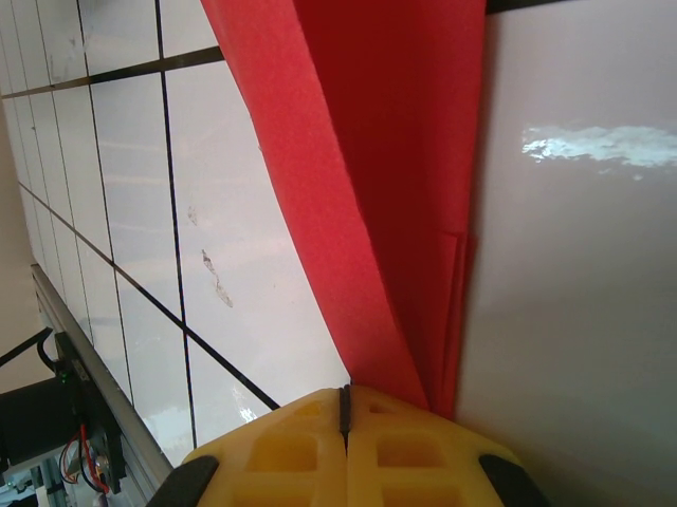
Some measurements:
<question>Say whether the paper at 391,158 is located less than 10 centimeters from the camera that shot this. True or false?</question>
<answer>true</answer>
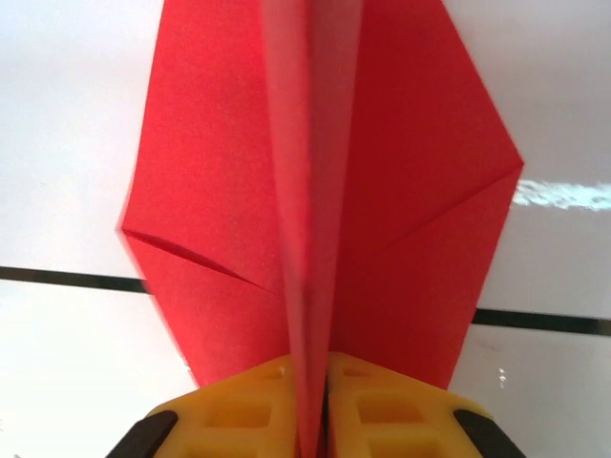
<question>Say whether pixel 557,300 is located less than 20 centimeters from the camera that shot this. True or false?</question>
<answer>true</answer>
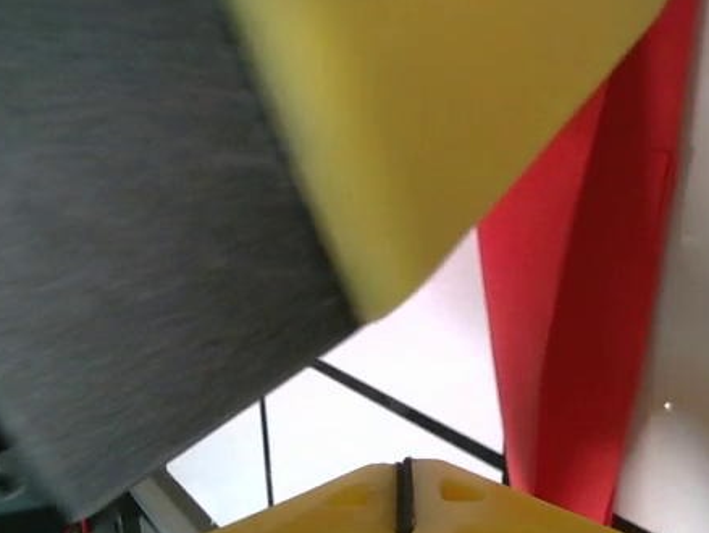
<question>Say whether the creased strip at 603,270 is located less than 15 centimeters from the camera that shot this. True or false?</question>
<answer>true</answer>
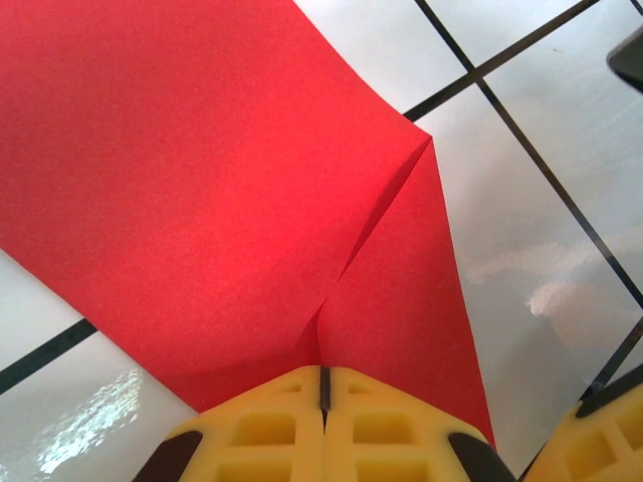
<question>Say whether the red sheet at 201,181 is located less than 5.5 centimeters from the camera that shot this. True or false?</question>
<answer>false</answer>
